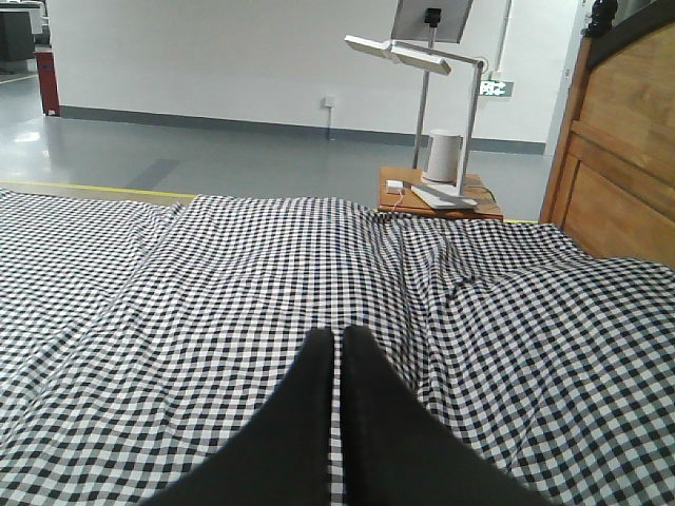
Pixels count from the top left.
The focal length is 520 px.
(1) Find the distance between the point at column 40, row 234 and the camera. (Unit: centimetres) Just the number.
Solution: 127.1
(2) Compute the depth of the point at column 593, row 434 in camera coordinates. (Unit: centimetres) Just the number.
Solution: 61.5
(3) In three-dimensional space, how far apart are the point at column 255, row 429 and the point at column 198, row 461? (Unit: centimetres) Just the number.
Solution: 54.4
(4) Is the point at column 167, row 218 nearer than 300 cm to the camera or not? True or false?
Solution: true
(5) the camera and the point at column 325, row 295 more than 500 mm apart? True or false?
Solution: true
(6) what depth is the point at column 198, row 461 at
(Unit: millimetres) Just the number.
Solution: 560
